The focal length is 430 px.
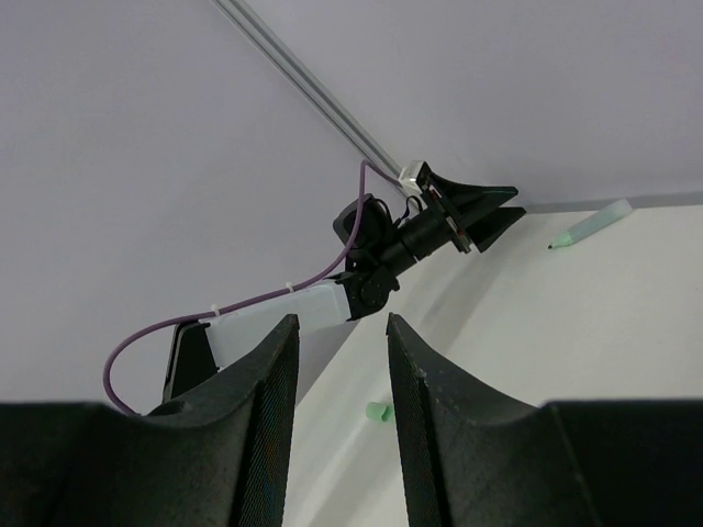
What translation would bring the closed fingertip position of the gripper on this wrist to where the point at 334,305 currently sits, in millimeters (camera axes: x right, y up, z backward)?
(-17, -31, -393)

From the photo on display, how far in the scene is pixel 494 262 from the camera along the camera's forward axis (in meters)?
0.64

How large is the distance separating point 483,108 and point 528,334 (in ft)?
1.01

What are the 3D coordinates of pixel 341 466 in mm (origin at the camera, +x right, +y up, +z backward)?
(-12, -277, -587)

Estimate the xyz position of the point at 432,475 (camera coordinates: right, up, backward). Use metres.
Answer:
(0.014, -0.035, -0.072)

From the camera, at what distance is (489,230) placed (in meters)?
0.58

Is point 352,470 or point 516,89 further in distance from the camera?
point 352,470

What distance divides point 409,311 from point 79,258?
548 mm

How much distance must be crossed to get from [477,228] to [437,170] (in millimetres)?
241

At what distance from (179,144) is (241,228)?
0.584ft

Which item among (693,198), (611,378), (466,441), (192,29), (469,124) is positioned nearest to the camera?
(466,441)

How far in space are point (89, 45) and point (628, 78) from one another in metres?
0.75

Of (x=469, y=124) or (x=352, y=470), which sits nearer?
(x=352, y=470)

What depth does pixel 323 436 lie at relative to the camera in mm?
664

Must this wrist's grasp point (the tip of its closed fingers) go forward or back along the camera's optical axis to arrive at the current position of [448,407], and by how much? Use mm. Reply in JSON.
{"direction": "back", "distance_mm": 76}

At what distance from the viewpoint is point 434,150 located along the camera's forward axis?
74.6cm

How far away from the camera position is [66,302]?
2.259 ft

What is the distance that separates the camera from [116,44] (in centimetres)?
68.7

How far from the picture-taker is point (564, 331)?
465 mm

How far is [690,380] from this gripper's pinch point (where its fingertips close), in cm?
34.5

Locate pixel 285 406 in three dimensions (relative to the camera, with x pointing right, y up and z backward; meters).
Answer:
(-0.016, -0.036, -0.108)

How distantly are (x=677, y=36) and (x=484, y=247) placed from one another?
301 mm

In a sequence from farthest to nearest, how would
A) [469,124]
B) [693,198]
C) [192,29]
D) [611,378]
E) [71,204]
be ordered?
[192,29] > [71,204] > [469,124] > [693,198] > [611,378]

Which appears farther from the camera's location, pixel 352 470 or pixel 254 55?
pixel 254 55

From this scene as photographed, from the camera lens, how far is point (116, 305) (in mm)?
719

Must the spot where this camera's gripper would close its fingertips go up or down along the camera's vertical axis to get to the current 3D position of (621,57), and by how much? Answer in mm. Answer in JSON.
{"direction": "up", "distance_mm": 221}

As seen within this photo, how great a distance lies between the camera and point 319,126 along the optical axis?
830 millimetres
